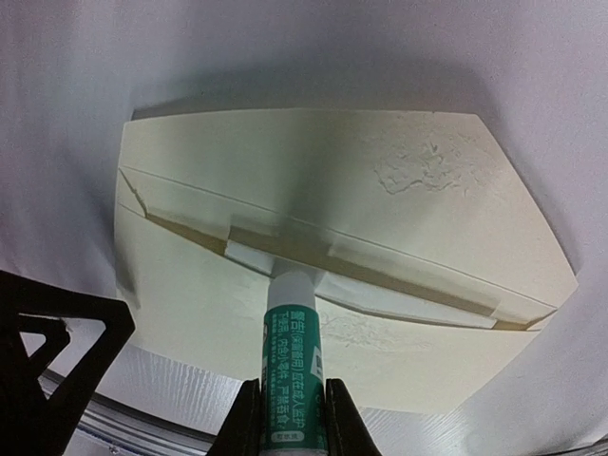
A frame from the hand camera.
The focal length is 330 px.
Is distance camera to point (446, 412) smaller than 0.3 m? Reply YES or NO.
YES
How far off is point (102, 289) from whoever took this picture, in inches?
5.9 in
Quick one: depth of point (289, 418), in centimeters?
7.7 cm
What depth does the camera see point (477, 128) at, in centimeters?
9.9 cm
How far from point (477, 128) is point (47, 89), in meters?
0.169 m
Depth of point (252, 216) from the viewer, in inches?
4.8 in
